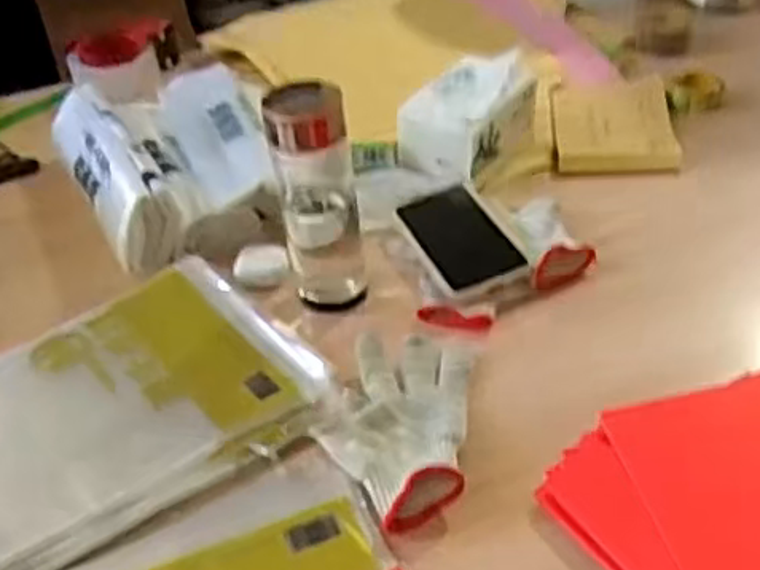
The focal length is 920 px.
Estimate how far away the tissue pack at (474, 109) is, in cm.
96.9
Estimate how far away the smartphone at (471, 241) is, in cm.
86.8
